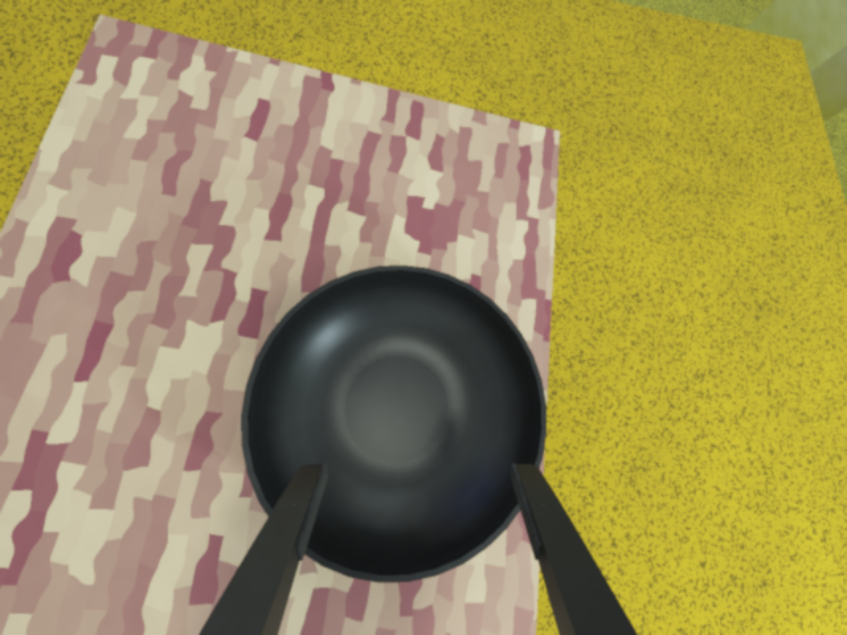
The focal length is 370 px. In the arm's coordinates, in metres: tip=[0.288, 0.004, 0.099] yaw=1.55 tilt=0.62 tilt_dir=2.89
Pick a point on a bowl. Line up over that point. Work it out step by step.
Bowl: at (396, 420)
Spot straight below the gripper: (394, 441)
Gap right in the image ≈ 0.001 m
Gap up in the image ≈ 0.012 m
Image right, in the arm's axes = (cos(yaw), sin(yaw)) = (cos(1.55), sin(1.55)) = (0.021, 1.000)
Image up, in the arm's axes = (-sin(yaw), cos(yaw)) = (-1.000, 0.021)
Move = gap right · image right + gap up · image up = 0.001 · (0.021, 1.000) + 0.012 · (-1.000, 0.021) = (-0.012, 0.001) m
Goal = tip + move = (0.288, 0.004) + (-0.012, 0.001) = (0.276, 0.005) m
Length of the move = √((-0.012)² + 0.001²) = 0.012 m
Lined up already (within 0.02 m)? 0.012 < 0.02, so yes
